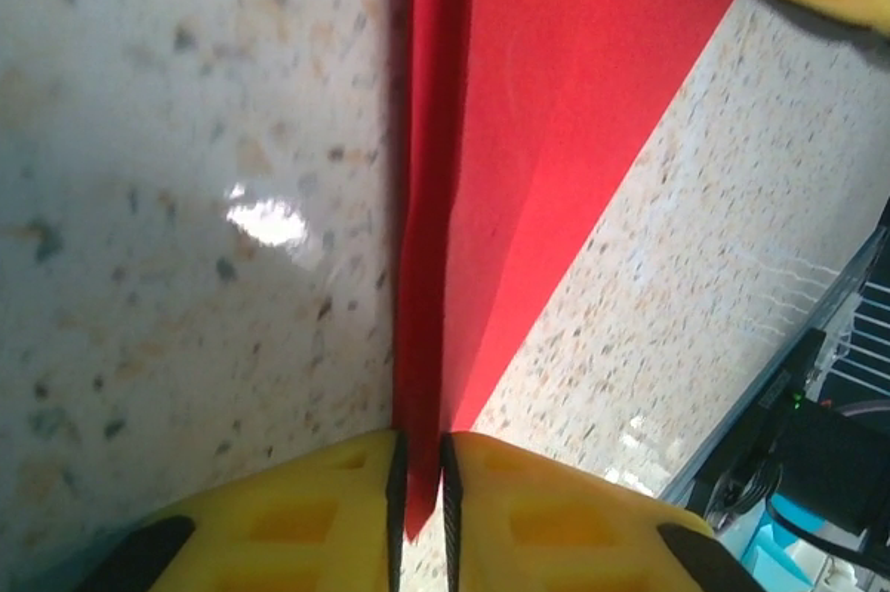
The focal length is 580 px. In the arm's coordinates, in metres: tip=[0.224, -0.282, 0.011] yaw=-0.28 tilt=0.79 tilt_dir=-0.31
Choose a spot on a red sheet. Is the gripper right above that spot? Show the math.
Red sheet: pixel (566, 18)
Where the gripper would land: (420, 455)
Gap right in the picture ≈ 0.031 m
Gap up in the picture ≈ 0.064 m
Picture right, in the arm's axes = (cos(yaw), sin(yaw)) = (cos(-0.28), sin(-0.28)) = (0.961, -0.276)
Picture up, in the arm's axes = (-sin(yaw), cos(yaw)) = (0.276, 0.961)
Move = gap right · picture right + gap up · picture up = 0.031 · (0.961, -0.276) + 0.064 · (0.276, 0.961) = (0.047, 0.053) m
Target = tip + move = (0.224, -0.282) + (0.047, 0.053) = (0.271, -0.229) m
Length of the move = √(0.047² + 0.053²) = 0.071 m
Lined up (within 0.02 m)? 0.071 ≥ 0.02, so no
